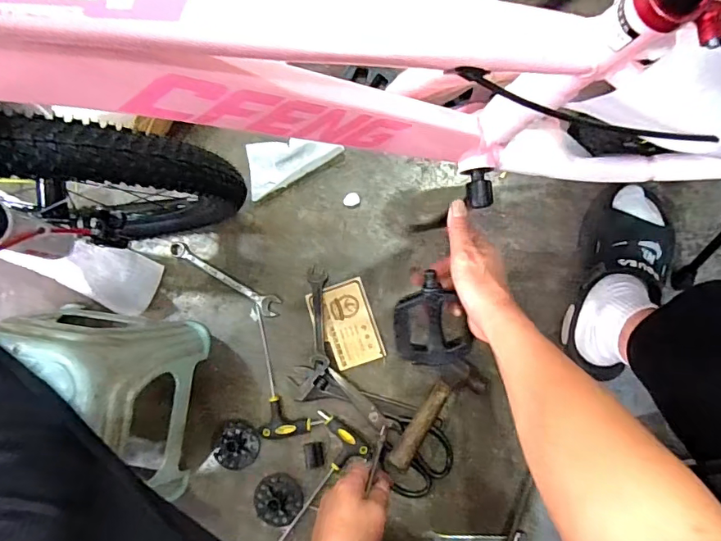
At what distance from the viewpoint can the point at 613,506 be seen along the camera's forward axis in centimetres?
26.5

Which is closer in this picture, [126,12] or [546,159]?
[126,12]

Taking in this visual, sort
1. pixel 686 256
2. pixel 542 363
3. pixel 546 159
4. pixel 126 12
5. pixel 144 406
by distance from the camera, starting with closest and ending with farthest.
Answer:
pixel 126 12 → pixel 542 363 → pixel 546 159 → pixel 686 256 → pixel 144 406

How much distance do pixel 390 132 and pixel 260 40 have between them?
0.15m

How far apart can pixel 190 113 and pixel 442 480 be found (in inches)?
24.09

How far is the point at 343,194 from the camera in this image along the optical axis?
75.6 centimetres

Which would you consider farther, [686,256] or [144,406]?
[144,406]

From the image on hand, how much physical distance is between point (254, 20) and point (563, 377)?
31.1cm

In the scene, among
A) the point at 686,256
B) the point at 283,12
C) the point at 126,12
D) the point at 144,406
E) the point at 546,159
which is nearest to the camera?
the point at 126,12

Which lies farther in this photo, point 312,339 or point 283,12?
point 312,339

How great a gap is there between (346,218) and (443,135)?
0.28 meters

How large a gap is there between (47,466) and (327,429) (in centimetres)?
36.6

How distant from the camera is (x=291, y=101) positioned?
316mm

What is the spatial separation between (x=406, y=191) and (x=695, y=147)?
0.44m

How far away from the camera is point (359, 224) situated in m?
0.75

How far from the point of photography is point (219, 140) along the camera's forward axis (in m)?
0.82

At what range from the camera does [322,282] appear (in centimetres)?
73.9

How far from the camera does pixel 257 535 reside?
71.4 cm

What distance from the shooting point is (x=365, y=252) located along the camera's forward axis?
0.74 meters

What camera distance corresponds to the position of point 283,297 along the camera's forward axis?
75.1cm

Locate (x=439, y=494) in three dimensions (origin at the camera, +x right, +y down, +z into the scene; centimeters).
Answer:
(11.6, 32.9, 68.5)

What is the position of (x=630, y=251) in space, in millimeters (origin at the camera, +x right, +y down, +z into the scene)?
(354, -25, 612)

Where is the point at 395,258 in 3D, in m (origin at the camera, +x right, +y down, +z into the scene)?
(0.055, -0.019, 0.738)
